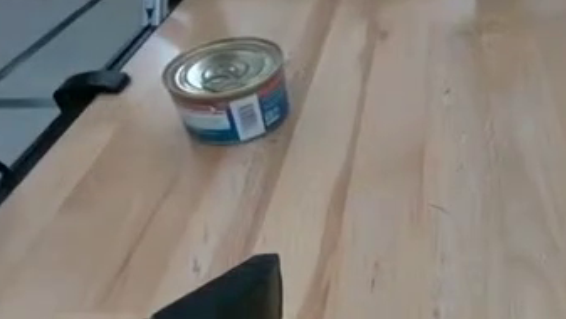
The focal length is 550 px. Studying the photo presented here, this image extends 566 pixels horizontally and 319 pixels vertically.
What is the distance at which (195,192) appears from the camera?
359 millimetres

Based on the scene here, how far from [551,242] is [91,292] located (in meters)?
0.247

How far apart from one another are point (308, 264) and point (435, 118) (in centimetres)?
15.4

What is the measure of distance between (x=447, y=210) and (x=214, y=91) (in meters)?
0.174

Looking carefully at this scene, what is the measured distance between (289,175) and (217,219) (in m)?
0.054

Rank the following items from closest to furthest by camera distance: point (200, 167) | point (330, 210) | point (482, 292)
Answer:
1. point (482, 292)
2. point (330, 210)
3. point (200, 167)

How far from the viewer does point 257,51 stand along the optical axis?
40.8 centimetres

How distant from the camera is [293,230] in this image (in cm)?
31.4

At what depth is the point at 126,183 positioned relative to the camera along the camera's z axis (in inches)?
14.99

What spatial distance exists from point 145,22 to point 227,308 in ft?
1.790

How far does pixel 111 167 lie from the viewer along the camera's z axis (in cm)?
39.8

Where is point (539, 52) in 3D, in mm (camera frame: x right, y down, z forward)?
(213, -89, 424)

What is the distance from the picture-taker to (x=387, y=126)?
14.90 inches

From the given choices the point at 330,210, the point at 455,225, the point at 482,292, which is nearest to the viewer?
the point at 482,292

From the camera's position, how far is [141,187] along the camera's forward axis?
374mm

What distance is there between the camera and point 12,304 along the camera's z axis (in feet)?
1.025

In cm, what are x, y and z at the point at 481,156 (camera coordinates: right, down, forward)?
(12.8, -0.2, 33.4)

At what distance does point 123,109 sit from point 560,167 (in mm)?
332

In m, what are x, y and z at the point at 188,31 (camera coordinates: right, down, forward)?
(-0.089, -0.127, 0.567)

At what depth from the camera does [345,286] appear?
0.901ft

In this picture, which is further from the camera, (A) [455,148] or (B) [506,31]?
(B) [506,31]

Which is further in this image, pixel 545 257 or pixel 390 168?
pixel 390 168

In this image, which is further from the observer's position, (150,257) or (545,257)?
(150,257)
